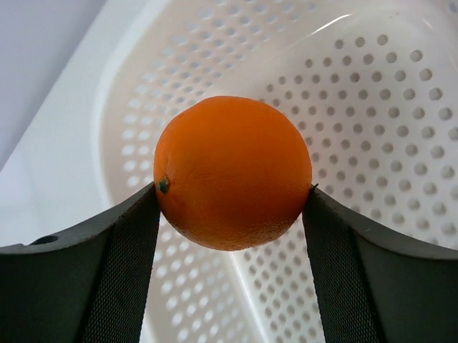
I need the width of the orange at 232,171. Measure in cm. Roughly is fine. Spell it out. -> Seven centimetres.
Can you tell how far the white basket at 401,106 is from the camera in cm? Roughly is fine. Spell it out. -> Eighteen centimetres.
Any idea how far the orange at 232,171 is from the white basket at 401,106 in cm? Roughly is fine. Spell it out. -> Thirteen centimetres.
